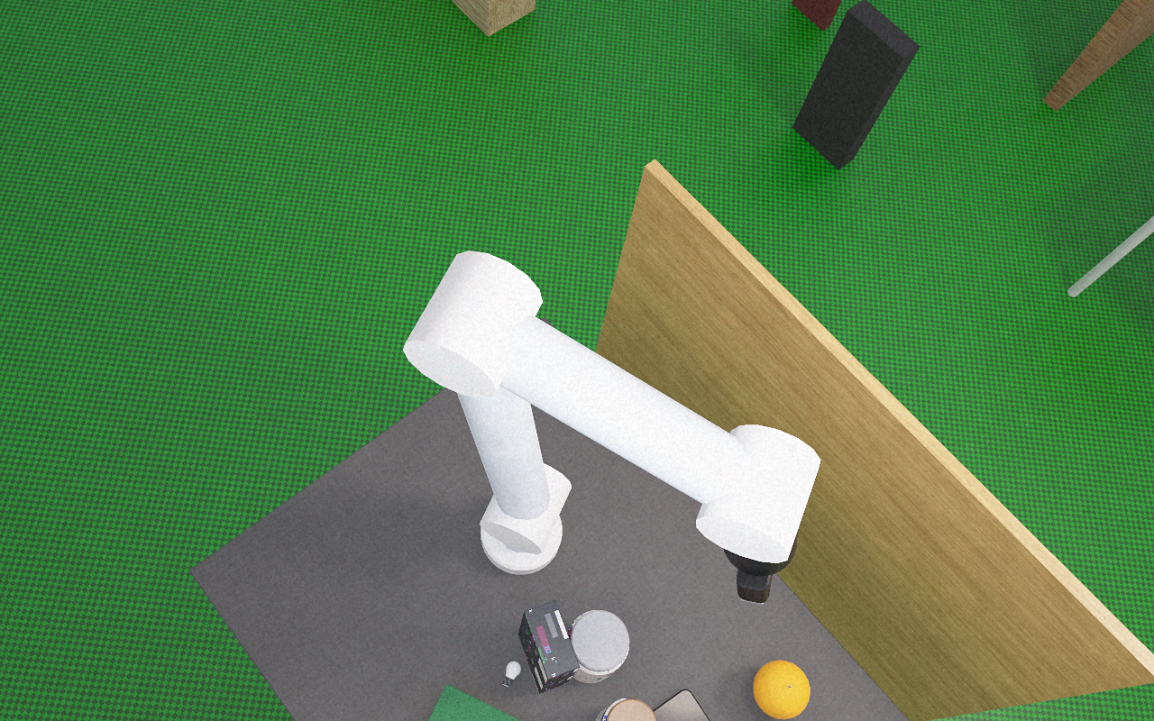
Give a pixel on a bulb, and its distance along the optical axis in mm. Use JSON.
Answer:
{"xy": [511, 673], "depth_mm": 1281}

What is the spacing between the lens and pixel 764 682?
1268mm

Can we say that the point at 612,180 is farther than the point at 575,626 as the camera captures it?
Yes

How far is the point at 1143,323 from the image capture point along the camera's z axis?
2625 millimetres

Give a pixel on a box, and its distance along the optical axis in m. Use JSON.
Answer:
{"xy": [547, 647], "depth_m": 1.144}

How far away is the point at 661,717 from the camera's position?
4.213 feet

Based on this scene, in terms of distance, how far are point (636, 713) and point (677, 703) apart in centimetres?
14.0

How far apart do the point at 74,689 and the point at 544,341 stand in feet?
5.62

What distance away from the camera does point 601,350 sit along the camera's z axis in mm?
1894

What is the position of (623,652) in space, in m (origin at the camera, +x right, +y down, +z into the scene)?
(0.058, 0.363, 1.202)

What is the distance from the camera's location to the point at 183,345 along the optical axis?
2336mm

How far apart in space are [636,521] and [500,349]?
26.35 inches

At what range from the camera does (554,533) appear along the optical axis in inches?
52.96

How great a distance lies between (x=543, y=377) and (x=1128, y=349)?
2.33 m

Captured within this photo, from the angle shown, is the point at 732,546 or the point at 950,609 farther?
the point at 950,609

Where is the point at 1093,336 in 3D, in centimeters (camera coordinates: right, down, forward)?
(138.6, -6.4, 259.3)

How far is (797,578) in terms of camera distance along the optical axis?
1792 mm

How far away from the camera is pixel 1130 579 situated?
2320 millimetres

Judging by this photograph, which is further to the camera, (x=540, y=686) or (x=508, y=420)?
(x=540, y=686)
